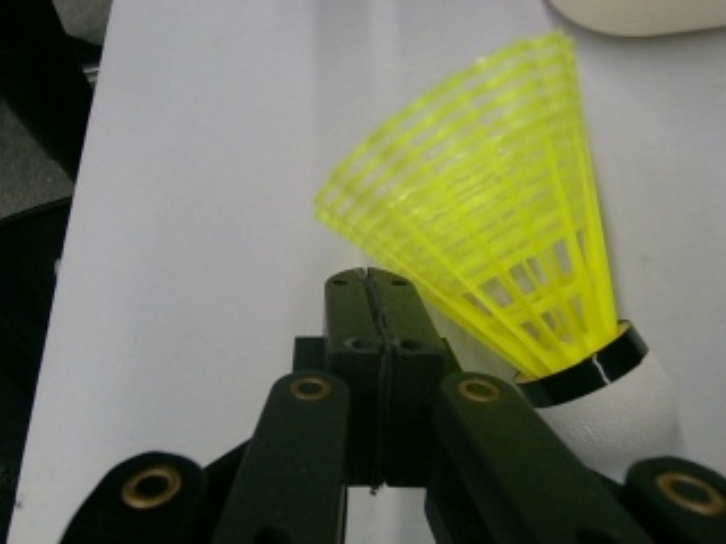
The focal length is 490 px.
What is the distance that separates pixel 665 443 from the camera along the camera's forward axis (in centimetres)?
10.8

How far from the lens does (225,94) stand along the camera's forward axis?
0.171 meters

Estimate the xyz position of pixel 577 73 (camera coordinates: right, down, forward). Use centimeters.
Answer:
(6.4, -6.0, 15.5)

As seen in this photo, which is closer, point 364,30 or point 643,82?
point 643,82

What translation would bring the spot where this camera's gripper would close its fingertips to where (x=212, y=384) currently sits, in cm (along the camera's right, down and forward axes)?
(-3.9, 2.5, 2.0)

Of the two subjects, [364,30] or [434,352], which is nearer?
[434,352]

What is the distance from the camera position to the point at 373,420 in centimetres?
7.5

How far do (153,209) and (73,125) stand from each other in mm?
264

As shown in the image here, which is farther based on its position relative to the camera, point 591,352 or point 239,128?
point 239,128

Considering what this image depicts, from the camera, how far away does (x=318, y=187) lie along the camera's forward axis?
0.499 feet

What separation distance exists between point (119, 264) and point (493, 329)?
0.117 meters

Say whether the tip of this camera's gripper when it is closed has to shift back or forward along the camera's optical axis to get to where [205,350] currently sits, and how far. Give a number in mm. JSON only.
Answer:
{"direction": "forward", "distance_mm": 24}

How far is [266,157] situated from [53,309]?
8.4cm

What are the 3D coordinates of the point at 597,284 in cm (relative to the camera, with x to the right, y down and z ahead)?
(4.3, 0.2, 9.5)

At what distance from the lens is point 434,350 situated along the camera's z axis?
0.247 feet

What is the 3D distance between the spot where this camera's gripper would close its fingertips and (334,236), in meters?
0.037

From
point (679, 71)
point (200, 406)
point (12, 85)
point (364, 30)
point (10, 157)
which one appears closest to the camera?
point (200, 406)

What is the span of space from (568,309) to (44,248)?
0.392 metres

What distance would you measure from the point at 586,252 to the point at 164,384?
0.364 ft

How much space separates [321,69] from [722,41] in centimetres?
12.0

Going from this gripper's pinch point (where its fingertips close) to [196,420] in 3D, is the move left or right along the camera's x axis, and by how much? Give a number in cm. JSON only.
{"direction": "left", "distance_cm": 4.3}

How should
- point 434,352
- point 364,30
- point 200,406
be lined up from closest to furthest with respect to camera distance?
point 434,352, point 200,406, point 364,30

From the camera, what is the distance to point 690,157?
14.1 cm

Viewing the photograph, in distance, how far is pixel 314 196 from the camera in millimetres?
151

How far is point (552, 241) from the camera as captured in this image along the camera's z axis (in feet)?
0.318

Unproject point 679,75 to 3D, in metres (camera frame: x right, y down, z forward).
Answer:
(0.091, -0.057, 0.151)

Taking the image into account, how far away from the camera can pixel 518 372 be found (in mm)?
99
